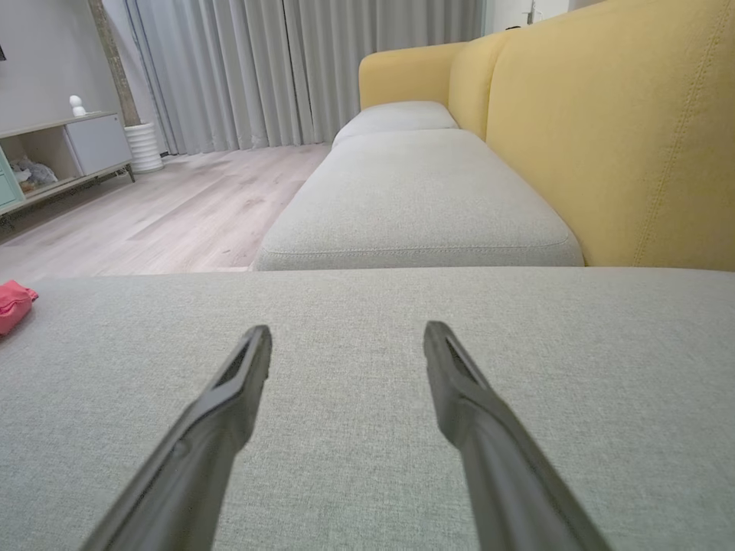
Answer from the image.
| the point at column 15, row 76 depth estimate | 2.26 m |
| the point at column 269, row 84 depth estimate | 3.56 m |
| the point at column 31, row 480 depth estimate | 0.22 m |
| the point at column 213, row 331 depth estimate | 0.36 m |
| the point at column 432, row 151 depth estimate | 1.14 m |
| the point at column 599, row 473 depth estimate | 0.22 m |
